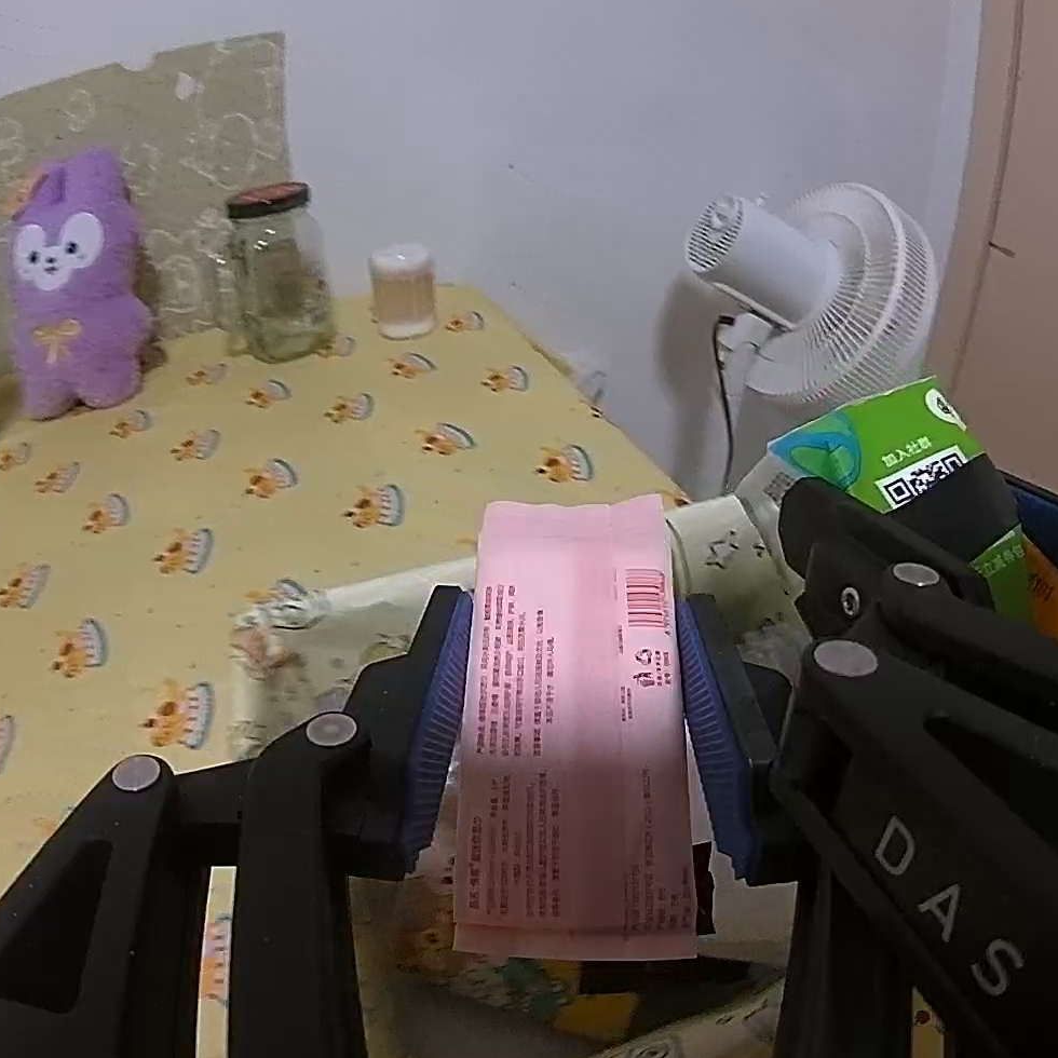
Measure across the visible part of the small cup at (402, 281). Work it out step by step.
Physical span: about 8.1 cm
Endpoints: (400, 245), (406, 338)
Span in the image = sqrt((406 - 400)^2 + (338 - 245)^2) = 93 px
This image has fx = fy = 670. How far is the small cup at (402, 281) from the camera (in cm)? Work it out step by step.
Distance from the camera = focal length * physical span / span in the image = 670 * 8.1 / 93 = 58.4 cm
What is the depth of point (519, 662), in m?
0.114
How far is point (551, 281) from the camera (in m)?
0.747
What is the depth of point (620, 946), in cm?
8.3
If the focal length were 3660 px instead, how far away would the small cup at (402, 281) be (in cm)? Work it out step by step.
Distance from the camera = focal length * physical span / span in the image = 3660 * 8.1 / 93 = 318.8 cm
